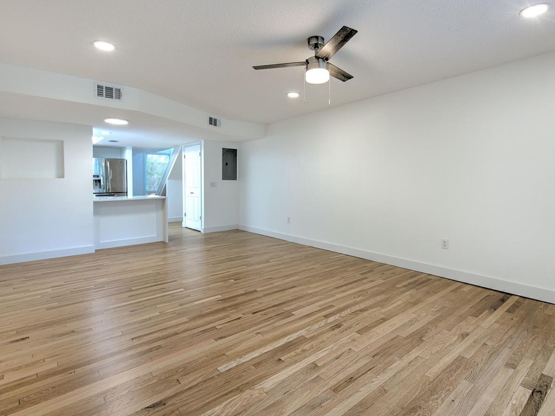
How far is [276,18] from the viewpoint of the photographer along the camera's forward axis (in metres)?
2.32

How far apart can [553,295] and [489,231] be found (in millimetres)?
828

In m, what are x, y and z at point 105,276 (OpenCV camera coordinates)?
(-2.21, 0.87, 4.02)

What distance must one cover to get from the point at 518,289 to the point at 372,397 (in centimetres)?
252

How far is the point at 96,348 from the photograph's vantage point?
2325 millimetres

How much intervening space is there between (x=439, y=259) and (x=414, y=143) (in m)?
1.61

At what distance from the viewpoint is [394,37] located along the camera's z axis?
8.42ft

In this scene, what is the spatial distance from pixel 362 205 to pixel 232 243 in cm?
267

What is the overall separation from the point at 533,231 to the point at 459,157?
1.14 meters

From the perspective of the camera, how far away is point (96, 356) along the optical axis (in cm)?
223

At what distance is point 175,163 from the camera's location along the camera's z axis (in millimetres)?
8324

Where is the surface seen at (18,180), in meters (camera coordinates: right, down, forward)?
(-3.85, -0.42, 4.67)

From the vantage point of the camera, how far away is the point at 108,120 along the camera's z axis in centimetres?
468

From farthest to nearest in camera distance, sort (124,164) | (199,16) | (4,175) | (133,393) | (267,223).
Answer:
1. (124,164)
2. (267,223)
3. (4,175)
4. (199,16)
5. (133,393)

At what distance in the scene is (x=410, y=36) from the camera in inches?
100

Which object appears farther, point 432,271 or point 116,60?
point 432,271

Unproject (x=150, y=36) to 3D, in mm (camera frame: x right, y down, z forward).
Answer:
(-1130, -1542, 2659)

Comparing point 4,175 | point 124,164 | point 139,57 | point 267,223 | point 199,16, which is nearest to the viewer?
point 199,16

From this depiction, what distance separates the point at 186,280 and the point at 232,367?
1.97 meters

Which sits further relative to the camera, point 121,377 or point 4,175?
point 4,175

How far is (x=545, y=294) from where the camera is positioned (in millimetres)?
2927

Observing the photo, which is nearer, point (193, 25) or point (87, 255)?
point (193, 25)

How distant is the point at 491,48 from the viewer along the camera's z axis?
270 centimetres
